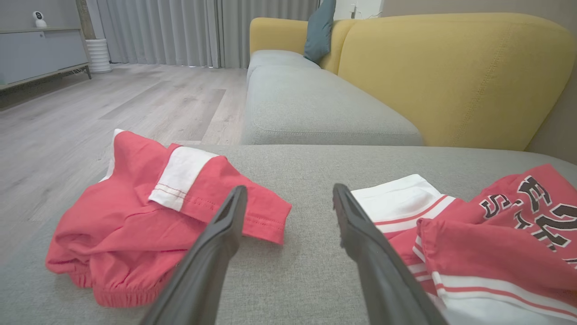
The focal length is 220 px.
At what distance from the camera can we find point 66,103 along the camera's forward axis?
1.606 meters

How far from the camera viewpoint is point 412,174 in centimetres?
36.1

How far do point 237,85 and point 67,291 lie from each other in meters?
2.500

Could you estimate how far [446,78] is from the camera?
0.647m

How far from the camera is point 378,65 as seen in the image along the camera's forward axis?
3.318 feet

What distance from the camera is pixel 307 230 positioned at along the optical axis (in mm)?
246

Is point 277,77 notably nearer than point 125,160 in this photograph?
No

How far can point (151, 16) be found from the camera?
2925 mm

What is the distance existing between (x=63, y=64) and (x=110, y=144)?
5.286 feet

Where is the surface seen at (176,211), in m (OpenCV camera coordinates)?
(-0.102, 0.036, 0.199)

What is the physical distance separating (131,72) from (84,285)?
10.927 feet

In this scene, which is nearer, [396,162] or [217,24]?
[396,162]

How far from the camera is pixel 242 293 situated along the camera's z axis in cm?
18.8

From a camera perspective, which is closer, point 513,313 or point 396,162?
point 513,313

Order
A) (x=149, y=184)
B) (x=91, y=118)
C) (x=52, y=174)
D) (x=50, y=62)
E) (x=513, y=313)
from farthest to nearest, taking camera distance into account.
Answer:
(x=50, y=62)
(x=91, y=118)
(x=52, y=174)
(x=149, y=184)
(x=513, y=313)

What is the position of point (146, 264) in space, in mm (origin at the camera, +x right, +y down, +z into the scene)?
(-114, 74, 174)

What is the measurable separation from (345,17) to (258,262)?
2.629 m

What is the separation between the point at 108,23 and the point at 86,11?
0.694 m

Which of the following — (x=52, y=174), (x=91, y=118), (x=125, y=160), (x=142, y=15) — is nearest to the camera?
(x=125, y=160)

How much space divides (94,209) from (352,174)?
1.062 ft

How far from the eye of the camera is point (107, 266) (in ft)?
0.530

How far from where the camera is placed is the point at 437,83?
681 mm

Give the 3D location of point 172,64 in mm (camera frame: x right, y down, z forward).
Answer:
(-1761, -1637, 3276)
